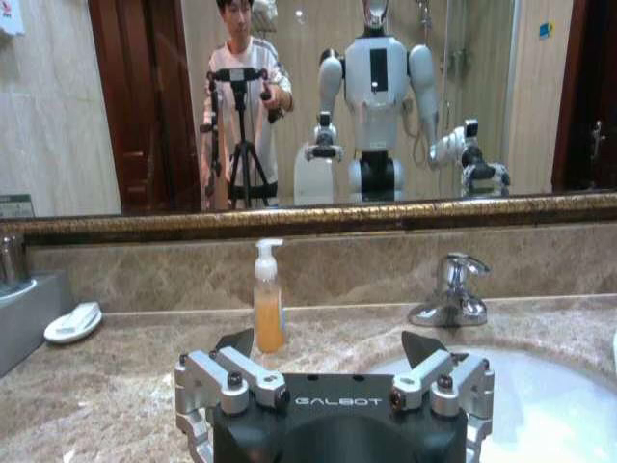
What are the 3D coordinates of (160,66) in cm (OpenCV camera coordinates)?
(-89.3, -75.0, 184.1)

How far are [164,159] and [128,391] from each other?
165.7cm

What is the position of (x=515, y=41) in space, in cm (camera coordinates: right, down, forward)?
(140.0, -99.2, 211.9)

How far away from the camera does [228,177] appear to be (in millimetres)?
1792

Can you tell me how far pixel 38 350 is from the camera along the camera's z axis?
0.616 meters

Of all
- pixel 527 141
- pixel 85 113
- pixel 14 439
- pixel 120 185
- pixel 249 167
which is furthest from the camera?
pixel 527 141

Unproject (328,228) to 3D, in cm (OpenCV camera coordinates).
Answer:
(3.6, -1.1, 67.3)

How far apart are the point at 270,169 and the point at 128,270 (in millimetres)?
1162

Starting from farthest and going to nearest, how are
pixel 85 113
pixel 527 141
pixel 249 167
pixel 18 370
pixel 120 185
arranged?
1. pixel 527 141
2. pixel 249 167
3. pixel 120 185
4. pixel 85 113
5. pixel 18 370

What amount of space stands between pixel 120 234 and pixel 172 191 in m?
1.401

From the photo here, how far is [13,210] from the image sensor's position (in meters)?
0.670

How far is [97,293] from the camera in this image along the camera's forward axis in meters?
0.708

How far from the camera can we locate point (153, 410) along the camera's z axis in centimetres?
46.5

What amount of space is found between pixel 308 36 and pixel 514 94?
156.3 cm

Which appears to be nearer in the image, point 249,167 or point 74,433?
point 74,433

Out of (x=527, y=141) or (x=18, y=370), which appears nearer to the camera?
(x=18, y=370)

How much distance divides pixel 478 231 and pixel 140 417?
68.0cm

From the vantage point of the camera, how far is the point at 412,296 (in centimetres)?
70.2

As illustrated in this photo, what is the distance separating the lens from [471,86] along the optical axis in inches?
94.65

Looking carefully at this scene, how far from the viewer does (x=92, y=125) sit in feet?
3.741

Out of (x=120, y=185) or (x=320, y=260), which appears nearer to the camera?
(x=320, y=260)

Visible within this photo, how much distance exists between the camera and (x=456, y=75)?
2392mm

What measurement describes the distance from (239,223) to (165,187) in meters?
1.534
